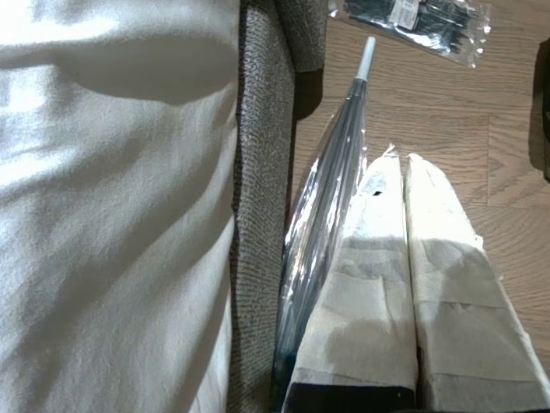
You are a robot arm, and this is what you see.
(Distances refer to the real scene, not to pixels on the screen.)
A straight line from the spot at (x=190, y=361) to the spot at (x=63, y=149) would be 5.3 inches long.
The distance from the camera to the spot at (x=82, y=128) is 6.9 inches.
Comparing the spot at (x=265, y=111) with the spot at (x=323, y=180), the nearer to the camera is the spot at (x=265, y=111).
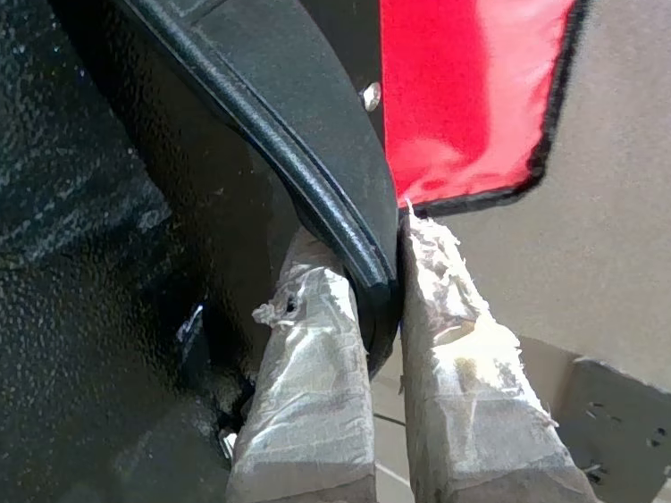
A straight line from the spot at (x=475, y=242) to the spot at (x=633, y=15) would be 7.0 inches long.
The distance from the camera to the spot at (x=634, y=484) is 18.6 inches.
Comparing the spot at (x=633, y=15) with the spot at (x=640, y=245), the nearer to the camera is the spot at (x=633, y=15).
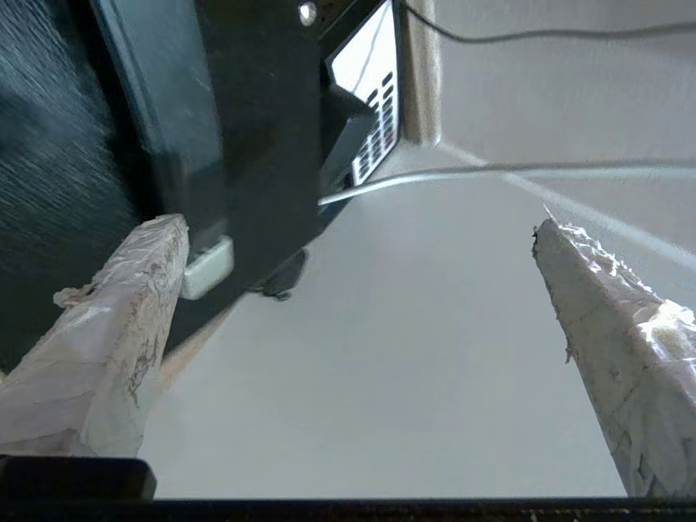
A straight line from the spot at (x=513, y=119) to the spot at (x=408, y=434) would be 12.5 inches long.
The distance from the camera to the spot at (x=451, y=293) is 19.2 inches.
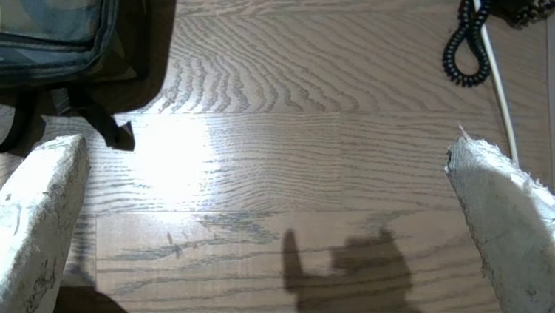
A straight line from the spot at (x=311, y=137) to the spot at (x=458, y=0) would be 10.7 inches long.
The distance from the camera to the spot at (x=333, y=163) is 25.4 inches.
